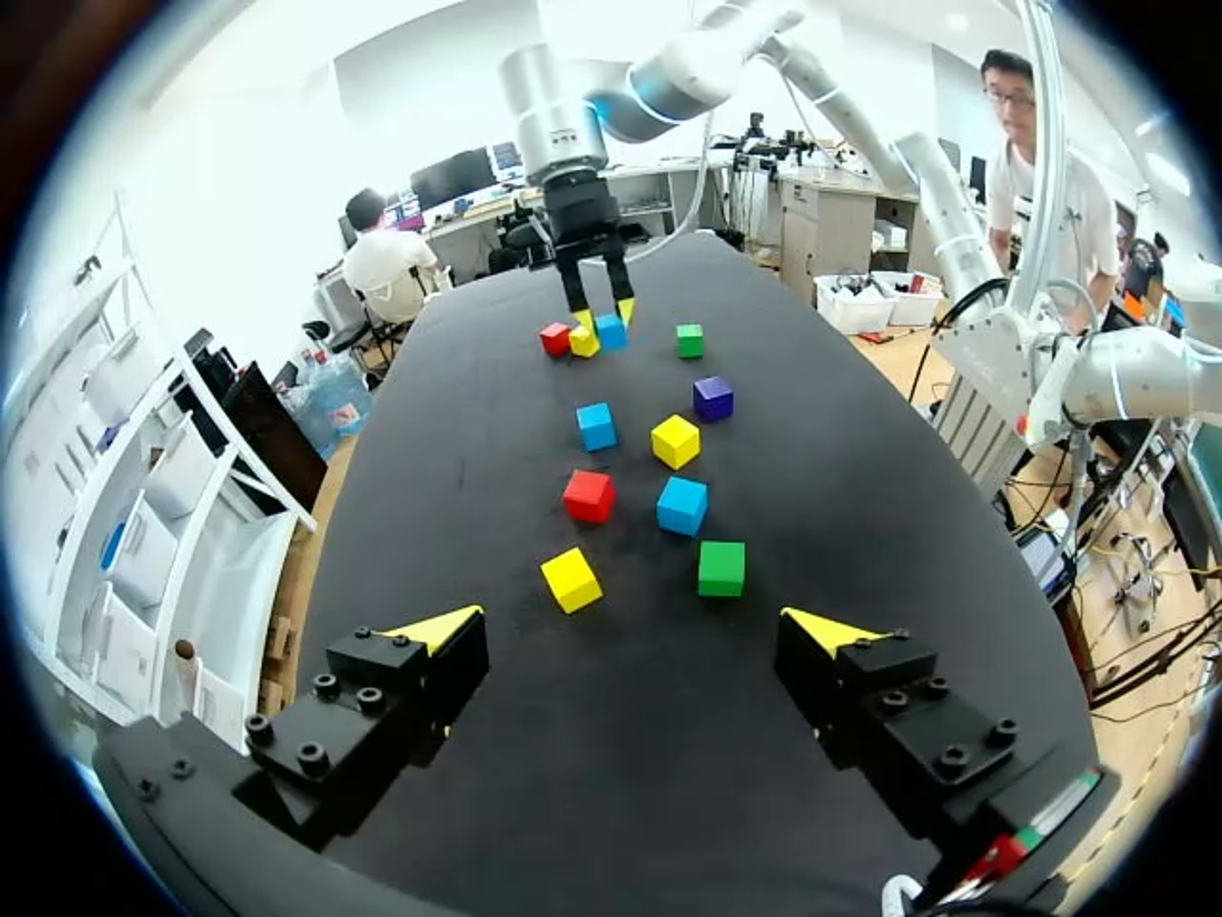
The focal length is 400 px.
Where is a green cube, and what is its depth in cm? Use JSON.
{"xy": [722, 558], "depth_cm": 26.1}
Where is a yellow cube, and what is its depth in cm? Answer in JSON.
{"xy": [575, 587], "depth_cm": 26.2}
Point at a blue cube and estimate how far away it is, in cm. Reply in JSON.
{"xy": [684, 497], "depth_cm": 30.0}
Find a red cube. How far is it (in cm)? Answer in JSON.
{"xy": [592, 491], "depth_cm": 31.6}
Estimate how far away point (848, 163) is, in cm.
198.3
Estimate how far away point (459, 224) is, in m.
1.99
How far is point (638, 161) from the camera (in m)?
2.30
